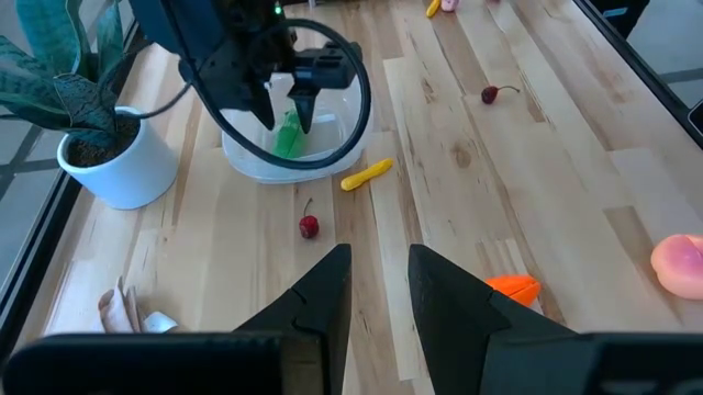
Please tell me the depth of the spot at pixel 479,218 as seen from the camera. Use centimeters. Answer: about 36.6 cm
